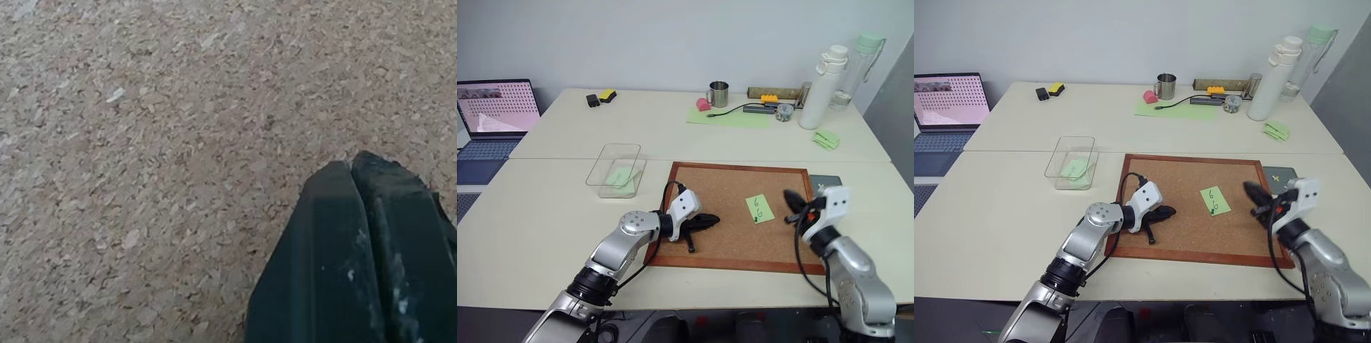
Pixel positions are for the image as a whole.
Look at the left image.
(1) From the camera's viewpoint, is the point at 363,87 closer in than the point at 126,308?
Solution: no
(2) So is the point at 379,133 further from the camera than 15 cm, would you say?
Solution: no
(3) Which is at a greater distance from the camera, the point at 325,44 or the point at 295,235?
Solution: point at 325,44
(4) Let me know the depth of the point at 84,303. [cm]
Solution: 10
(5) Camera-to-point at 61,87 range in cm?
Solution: 13
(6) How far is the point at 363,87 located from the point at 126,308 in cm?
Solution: 7
